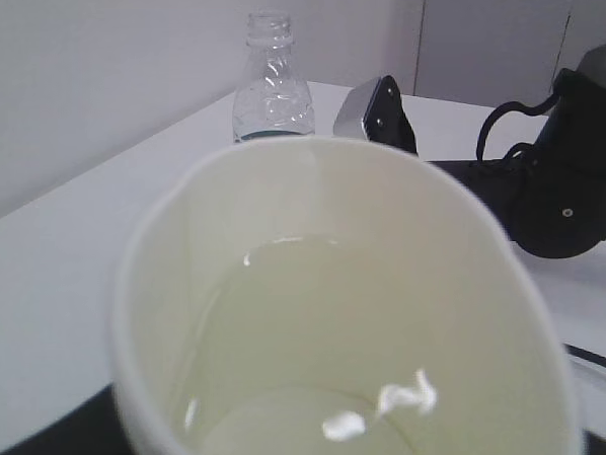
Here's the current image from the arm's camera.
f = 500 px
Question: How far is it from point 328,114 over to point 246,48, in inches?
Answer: Approximately 7.3 in

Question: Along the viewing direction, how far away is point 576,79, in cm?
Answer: Approximately 27.6 cm

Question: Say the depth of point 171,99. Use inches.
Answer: Approximately 23.9 in

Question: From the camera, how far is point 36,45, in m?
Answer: Approximately 0.434 m

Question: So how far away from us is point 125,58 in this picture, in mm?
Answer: Approximately 525 mm

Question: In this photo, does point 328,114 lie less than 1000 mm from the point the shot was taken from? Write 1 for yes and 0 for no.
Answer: 1

